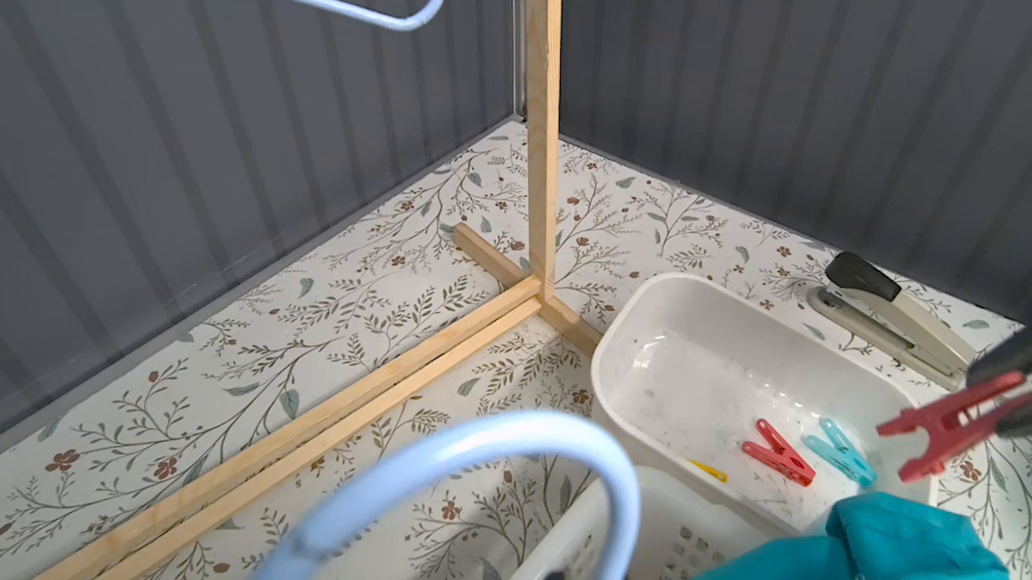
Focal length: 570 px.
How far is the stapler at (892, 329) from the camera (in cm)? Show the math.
Physical size ≈ 5.6 cm
Opposite edges: (879, 349), (913, 298)
Size in pixels = √((913 − 879)² + (349 − 298)²) = 61 px
Distance = focal length × physical size / size in pixels = 570 × 5.6 / 61 = 52.3 cm
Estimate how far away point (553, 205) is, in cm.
48.0
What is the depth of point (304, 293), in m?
0.558
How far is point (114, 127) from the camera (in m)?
0.440
